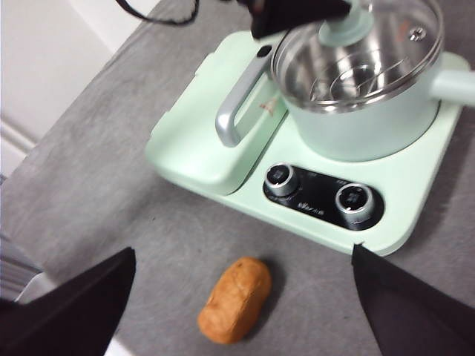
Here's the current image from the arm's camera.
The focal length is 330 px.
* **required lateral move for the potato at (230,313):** left
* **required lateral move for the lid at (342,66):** right
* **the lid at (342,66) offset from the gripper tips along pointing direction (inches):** 9.4
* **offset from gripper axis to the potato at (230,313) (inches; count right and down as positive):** (-0.5, 7.0)
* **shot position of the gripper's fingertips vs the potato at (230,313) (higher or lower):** higher
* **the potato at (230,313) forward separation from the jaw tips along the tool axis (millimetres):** 160
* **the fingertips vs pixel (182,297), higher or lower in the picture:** higher
